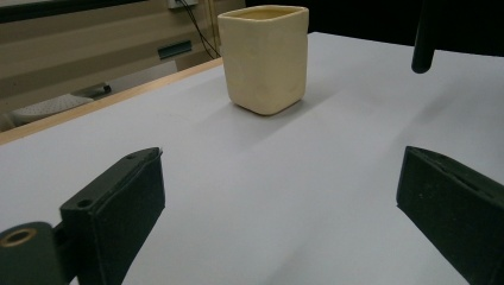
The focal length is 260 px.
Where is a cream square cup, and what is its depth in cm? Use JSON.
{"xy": [265, 56], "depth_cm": 26.4}
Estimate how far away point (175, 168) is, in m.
0.25
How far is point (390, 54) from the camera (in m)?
0.47
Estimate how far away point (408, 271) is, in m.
0.15
